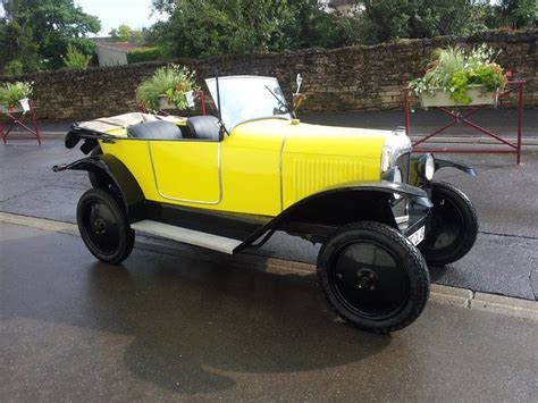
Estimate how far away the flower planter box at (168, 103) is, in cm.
902.3
